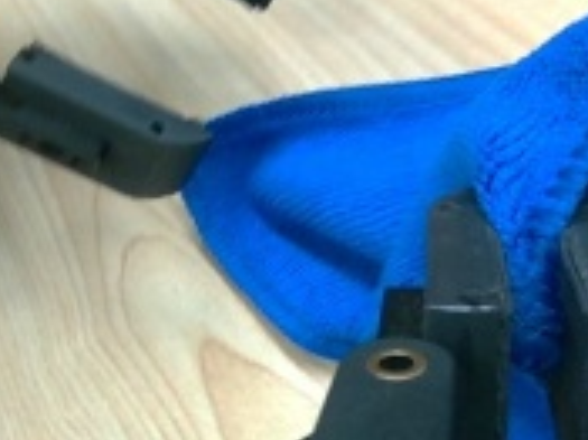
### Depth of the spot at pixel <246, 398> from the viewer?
175 millimeters

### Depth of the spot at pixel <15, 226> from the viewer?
231 millimeters

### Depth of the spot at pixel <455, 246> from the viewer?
88 millimeters

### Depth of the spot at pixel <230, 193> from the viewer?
203 millimeters

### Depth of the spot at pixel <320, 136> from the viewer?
195 millimeters

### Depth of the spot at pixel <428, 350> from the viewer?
71 millimeters

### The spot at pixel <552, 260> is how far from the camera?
87 millimeters

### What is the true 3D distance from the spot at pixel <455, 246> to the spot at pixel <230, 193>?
121 millimeters

